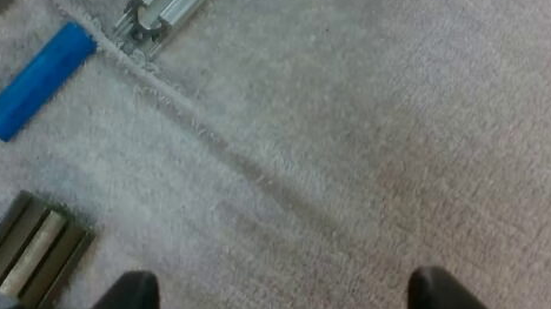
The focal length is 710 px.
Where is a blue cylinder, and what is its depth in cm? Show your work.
Location: (15, 105)
Opposite edges: (24, 68), (51, 94)
Span in pixels = sqrt((51 - 24)^2 + (94 - 68)^2) = 37 px
Physical span: about 1.7 cm
Distance = focal length * physical span / span in pixels = 710 * 1.7 / 37 = 32.6 cm
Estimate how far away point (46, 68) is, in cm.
34.2
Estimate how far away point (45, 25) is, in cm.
36.0
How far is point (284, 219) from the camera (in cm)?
36.4
